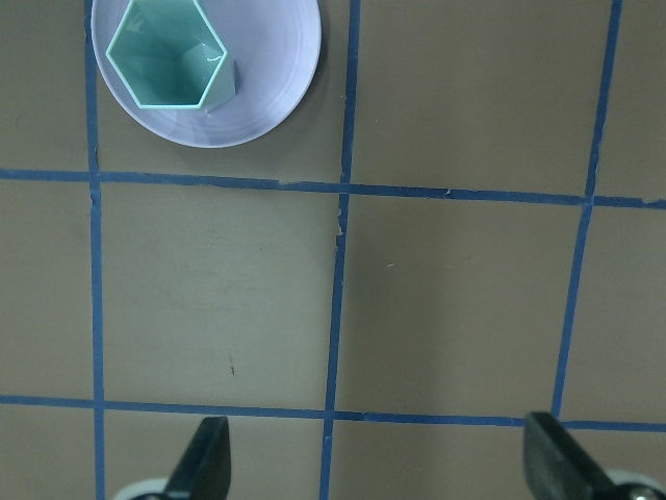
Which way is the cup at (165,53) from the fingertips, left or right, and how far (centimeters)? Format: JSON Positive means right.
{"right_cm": -16.3}

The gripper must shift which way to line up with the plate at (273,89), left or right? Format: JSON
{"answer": "left"}

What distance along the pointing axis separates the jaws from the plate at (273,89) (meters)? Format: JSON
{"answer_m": 0.312}

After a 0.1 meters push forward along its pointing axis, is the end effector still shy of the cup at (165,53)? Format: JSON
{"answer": true}

